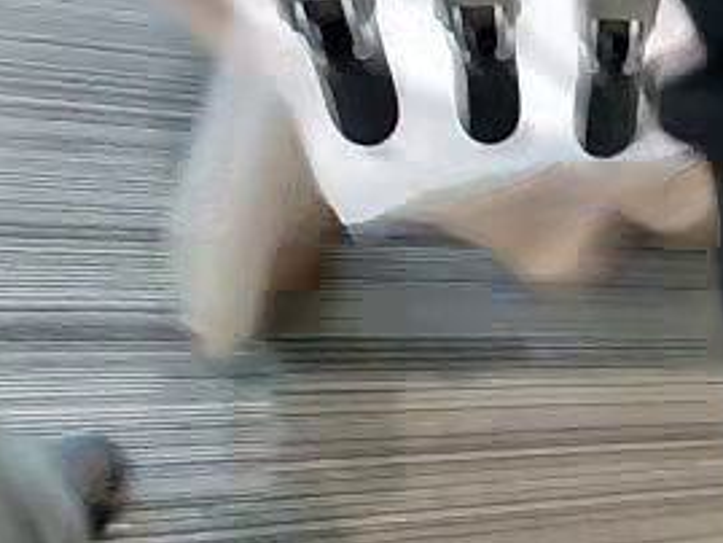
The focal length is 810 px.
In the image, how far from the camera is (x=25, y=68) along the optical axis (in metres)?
0.607

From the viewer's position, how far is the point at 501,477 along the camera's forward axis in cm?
60.0

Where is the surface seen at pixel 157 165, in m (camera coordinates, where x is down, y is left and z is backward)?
(-0.077, 0.141, -0.614)

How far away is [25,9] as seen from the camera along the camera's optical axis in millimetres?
616

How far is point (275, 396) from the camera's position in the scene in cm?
58.9

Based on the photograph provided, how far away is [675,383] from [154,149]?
0.440 meters

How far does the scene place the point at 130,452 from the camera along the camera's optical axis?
0.578 metres

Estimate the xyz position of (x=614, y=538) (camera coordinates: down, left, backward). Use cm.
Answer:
(20.5, -19.3, -60.8)

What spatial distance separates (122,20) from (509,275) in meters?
0.342

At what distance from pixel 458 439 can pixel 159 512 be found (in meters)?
0.203

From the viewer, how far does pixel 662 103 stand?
70 millimetres

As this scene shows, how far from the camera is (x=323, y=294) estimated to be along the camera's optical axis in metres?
0.613

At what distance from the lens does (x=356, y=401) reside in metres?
0.595

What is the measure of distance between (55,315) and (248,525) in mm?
188

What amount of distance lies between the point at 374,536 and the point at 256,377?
13.8cm

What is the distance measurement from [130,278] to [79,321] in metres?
0.041

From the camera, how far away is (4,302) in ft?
1.899

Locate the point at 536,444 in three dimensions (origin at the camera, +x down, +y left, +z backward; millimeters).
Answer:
(131, -132, -608)
